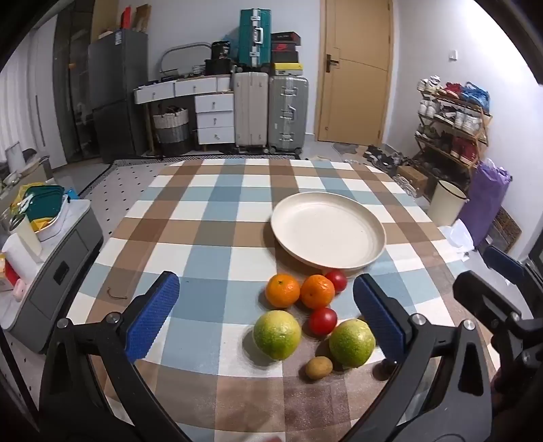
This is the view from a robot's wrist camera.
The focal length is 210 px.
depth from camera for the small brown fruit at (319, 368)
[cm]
Around 18.8 centimetres.
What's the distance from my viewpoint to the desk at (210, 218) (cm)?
Around 45.7 centimetres.
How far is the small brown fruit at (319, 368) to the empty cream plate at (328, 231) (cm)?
Around 28.3 centimetres.
